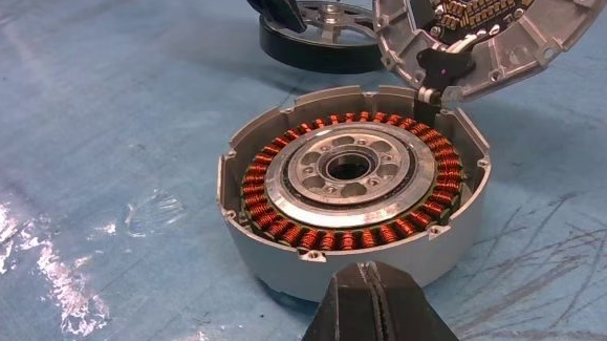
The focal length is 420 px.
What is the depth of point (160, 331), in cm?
17.0
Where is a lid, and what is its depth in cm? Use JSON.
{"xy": [516, 23], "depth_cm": 16.2}
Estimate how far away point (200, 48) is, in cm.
36.9
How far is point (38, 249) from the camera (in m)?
0.216
